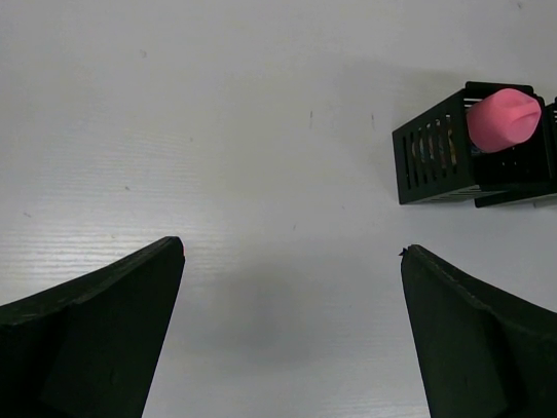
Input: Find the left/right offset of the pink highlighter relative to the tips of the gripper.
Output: 14.5 cm right
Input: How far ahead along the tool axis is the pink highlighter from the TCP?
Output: Approximately 14.6 cm
